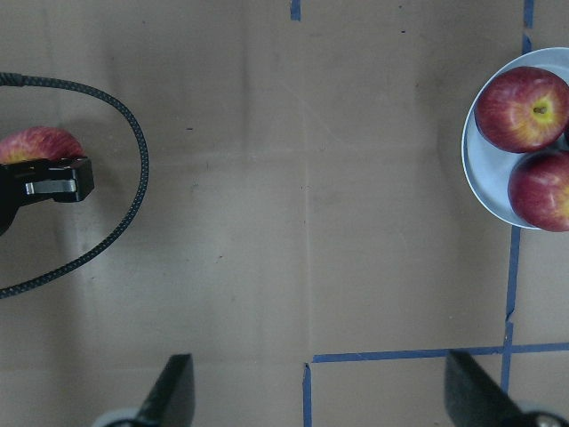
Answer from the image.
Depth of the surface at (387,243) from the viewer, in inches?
About 18.0in.
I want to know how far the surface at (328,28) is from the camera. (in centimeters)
About 41.5cm.
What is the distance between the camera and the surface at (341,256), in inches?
About 18.1in.
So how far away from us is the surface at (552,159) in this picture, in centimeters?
About 39.5cm.
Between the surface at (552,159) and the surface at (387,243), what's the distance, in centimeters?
About 17.8cm.
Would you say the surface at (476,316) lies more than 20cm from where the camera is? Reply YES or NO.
YES.
